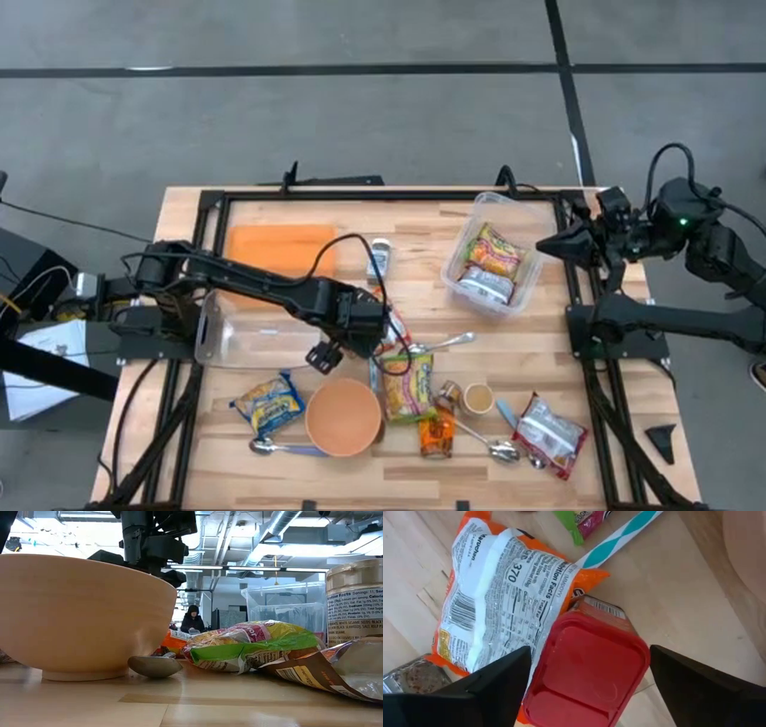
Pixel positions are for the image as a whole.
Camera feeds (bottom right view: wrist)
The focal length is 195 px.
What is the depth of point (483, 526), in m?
0.13
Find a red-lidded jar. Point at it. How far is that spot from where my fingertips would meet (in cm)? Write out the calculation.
Where the fingertips would meet: pixel (594, 654), depth ≈ 11.0 cm
Red-lidded jar: pixel (587, 668), depth ≈ 9.2 cm
Ahead = object depth - fingertip depth = 9.2 - 11.0 = -1.8 cm
Right of the fingertips ≈ -0.5 cm
Down from the fingertips ≈ 0.3 cm
Total distance = sqrt(ahead^2 + right^2 + down^2) = sqrt((-1.8)^2 + (-0.5)^2 + 0.3^2) = 1.9 cm
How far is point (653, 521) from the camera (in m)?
0.14
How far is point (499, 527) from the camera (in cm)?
13.8
